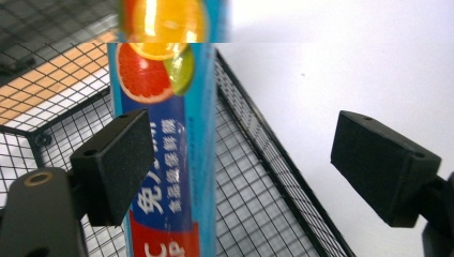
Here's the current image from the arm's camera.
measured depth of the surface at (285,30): 26 cm
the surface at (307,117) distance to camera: 24 cm
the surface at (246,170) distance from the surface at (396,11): 25 cm
